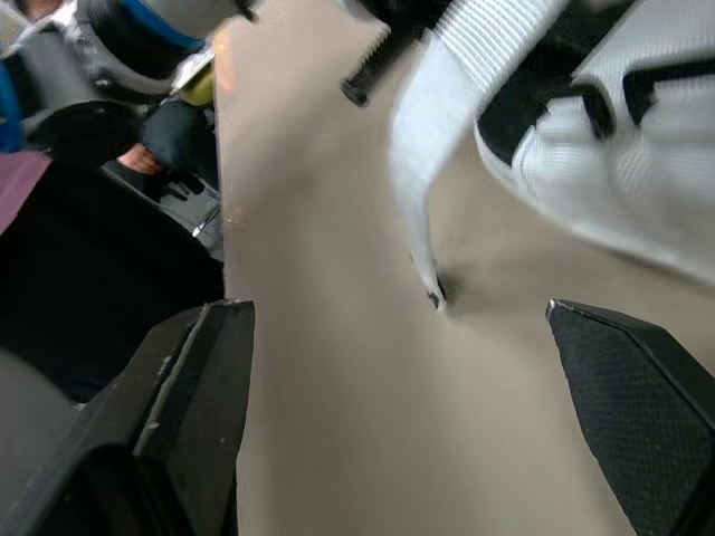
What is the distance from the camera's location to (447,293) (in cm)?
16.1

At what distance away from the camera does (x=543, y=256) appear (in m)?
0.15

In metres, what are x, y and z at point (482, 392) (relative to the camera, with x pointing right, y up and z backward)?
(0.038, -0.037, -0.136)

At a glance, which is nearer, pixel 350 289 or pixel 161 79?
pixel 350 289

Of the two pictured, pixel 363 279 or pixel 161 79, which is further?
pixel 161 79

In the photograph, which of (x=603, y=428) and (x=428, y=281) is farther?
(x=428, y=281)

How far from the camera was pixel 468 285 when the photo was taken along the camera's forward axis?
15.8cm

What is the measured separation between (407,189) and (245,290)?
147mm

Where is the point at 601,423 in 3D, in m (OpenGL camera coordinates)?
(0.045, -0.028, -0.081)

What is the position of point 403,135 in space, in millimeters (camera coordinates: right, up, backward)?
(11, 32, -104)

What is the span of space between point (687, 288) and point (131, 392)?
5.24 inches

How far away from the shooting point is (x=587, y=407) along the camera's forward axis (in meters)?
0.09

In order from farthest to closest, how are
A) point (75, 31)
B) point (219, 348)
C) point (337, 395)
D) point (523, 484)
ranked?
1. point (75, 31)
2. point (337, 395)
3. point (523, 484)
4. point (219, 348)

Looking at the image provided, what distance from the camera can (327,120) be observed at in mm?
272

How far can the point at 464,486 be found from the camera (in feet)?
0.41

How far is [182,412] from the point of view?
0.06m

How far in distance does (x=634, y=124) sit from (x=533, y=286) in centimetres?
5.9

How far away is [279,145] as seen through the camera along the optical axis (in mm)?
292

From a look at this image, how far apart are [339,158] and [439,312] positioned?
12.3 cm

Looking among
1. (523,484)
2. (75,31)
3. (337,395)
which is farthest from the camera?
(75,31)

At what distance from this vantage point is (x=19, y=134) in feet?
0.82

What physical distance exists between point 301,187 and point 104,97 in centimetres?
12.9

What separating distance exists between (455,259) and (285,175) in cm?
14.1
